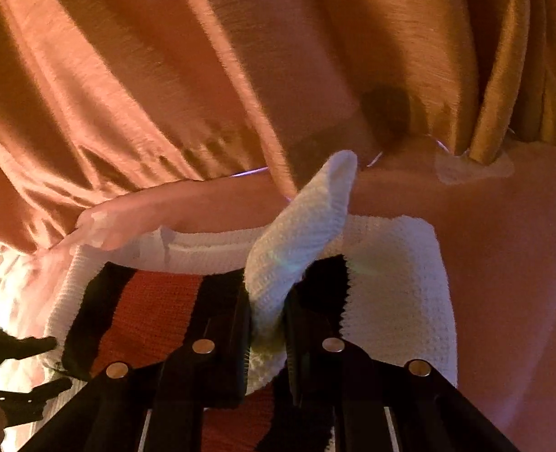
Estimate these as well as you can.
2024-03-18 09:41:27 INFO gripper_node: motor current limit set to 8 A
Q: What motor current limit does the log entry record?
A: The log entry records a motor current limit of 8 A.
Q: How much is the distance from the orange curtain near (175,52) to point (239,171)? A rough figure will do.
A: 18 cm.
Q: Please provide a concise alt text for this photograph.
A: A robotic gripper pinches a striped knitted item in front of draped fabric.
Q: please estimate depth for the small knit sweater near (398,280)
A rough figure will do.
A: 19 cm.
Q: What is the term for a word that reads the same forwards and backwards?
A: Such a word is called a palindrome.
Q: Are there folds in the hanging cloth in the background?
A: Yes, there are.
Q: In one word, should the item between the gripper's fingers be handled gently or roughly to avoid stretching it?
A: Gently
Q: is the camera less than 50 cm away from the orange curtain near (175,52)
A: Yes.
